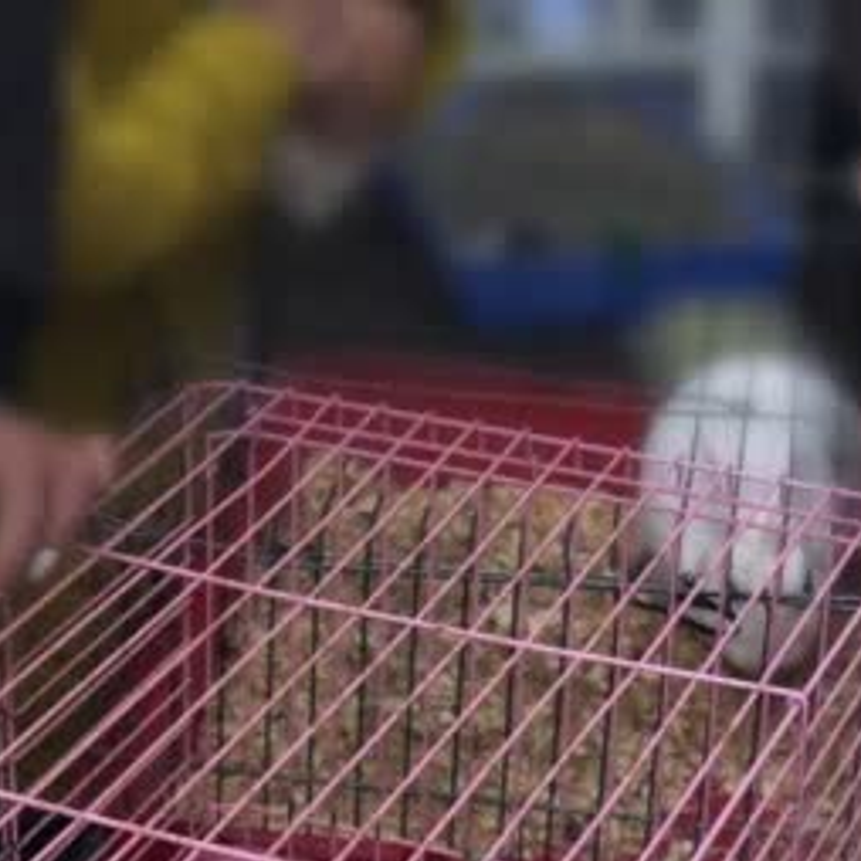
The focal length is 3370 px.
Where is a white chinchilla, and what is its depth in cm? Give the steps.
Location: (750, 496)
Endpoints: (740, 669), (761, 354)
Size in pixels = sqrt((761 - 740)^2 + (669 - 354)^2) = 316 px
Actual size ≈ 17.0 cm
Depth = focal length * actual size / size in pixels = 3370 * 17.0 / 316 = 181.3 cm
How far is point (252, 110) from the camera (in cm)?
197.9
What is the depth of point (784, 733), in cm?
182.7
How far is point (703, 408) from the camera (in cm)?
182.7
